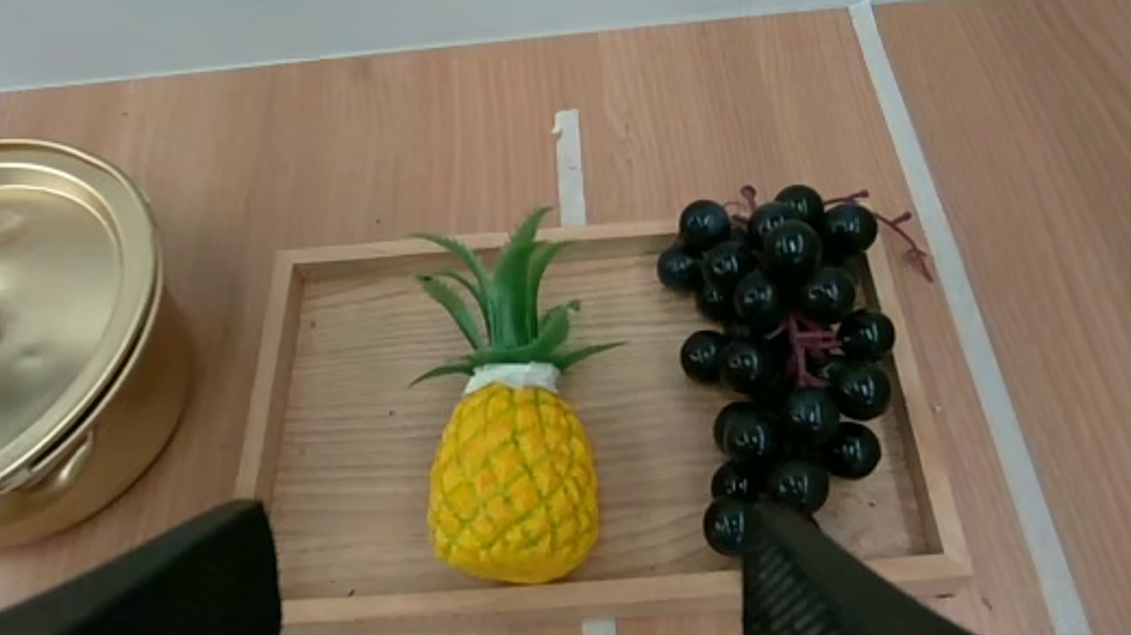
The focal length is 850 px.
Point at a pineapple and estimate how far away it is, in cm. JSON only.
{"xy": [514, 488], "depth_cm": 26.2}
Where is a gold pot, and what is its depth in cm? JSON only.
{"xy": [44, 333], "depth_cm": 29.8}
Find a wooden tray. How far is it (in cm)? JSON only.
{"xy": [340, 433], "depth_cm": 33.9}
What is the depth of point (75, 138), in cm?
44.7
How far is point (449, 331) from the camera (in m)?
0.359
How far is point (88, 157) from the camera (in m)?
0.335
